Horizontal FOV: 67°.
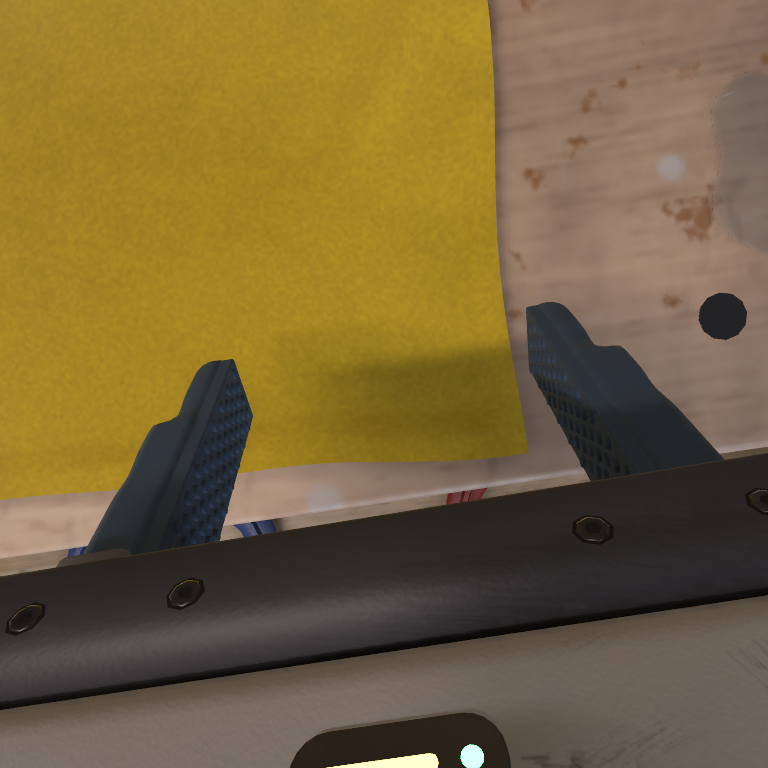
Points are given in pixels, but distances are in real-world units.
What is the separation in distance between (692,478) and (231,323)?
0.194 m

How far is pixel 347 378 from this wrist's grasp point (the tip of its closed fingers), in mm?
71

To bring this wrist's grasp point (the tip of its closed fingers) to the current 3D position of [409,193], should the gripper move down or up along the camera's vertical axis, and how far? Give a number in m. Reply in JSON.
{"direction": "up", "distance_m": 0.070}

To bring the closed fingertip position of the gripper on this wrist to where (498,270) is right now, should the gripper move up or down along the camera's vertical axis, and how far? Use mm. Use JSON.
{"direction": "up", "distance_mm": 39}

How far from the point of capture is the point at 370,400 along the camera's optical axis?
233 mm

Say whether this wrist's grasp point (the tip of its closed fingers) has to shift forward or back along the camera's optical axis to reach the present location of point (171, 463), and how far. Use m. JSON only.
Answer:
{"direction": "back", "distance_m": 0.044}

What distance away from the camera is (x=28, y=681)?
0.212 ft

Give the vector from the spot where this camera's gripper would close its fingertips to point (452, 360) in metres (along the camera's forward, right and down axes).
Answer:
(0.067, 0.027, -0.004)

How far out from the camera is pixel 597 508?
0.072 metres

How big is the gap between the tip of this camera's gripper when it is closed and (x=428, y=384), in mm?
71

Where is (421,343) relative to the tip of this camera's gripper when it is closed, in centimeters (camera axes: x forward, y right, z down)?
(6.8, 1.5, -1.0)

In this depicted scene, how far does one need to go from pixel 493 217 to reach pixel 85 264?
0.546 ft

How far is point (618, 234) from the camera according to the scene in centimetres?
23.1

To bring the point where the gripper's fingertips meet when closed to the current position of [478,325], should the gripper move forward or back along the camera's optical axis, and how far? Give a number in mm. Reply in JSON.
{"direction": "forward", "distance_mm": 66}

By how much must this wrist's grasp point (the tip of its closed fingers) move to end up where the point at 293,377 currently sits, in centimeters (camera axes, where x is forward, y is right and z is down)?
(7.0, -3.7, 0.3)

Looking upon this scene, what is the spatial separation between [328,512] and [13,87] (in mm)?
289

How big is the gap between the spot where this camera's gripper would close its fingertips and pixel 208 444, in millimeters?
56

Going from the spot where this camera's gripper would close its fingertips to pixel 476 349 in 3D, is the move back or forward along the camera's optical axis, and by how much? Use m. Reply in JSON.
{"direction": "forward", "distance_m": 0.066}

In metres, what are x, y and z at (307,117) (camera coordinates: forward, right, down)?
(0.232, -0.031, -0.107)

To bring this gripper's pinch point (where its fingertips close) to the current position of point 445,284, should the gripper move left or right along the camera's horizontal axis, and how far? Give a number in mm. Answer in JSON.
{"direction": "right", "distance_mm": 25}
